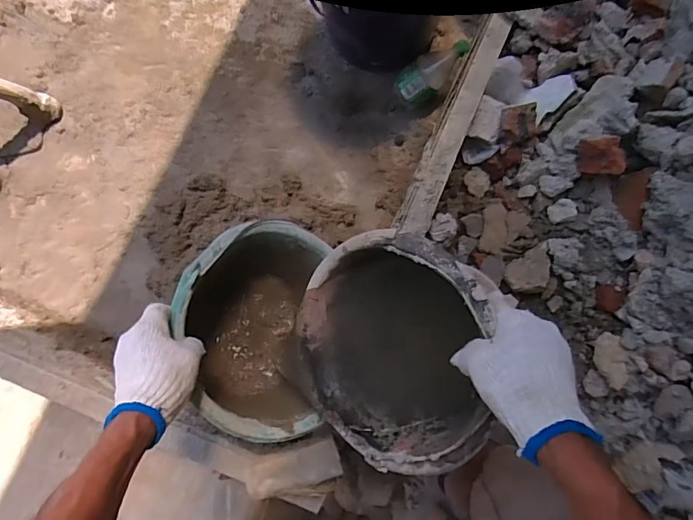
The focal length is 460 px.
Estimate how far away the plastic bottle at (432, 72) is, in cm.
100.4
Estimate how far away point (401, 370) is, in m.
0.470
